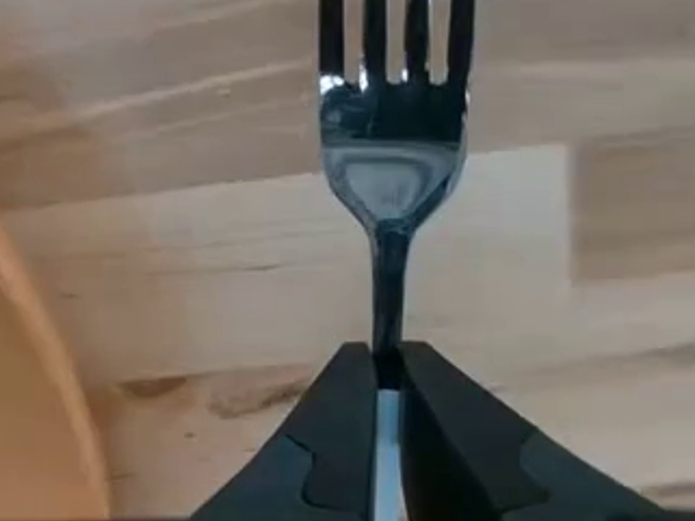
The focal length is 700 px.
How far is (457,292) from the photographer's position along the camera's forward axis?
0.527 ft

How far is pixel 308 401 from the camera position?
8.4cm

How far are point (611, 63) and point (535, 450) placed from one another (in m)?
0.100

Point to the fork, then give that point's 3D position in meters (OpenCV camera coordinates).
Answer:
(392,115), at (0.006, -0.020, 0.097)

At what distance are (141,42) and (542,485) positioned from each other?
11.8cm

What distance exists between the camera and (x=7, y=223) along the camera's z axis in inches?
6.10

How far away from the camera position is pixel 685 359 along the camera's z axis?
16.7 cm

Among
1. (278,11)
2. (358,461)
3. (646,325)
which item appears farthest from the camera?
(646,325)

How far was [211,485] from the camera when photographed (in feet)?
0.584

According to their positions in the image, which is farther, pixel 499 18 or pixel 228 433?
pixel 228 433

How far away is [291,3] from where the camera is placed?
0.140 m

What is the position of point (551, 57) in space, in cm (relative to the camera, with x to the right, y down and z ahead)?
(4.1, -4.1, 14.4)

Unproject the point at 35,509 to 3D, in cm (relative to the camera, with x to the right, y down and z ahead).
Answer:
(-7.6, 6.1, 16.8)

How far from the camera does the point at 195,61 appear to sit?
0.471 ft

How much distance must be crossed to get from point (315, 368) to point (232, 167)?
0.051 metres

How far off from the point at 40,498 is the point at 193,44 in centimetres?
11.4

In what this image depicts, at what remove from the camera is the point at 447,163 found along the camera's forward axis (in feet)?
0.320
